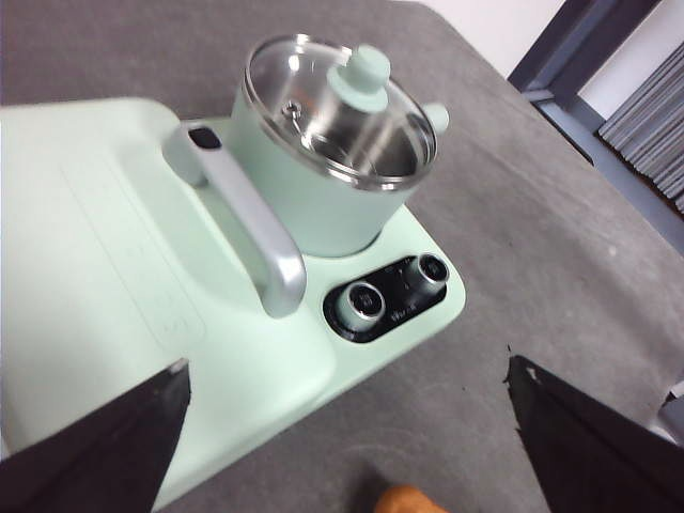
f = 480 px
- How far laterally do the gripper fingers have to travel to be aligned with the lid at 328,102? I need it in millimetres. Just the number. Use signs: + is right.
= -17
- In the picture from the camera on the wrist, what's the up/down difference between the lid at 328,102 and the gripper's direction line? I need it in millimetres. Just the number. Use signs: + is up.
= 53
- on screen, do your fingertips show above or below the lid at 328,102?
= below
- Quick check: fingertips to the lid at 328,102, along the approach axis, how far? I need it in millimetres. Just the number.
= 268
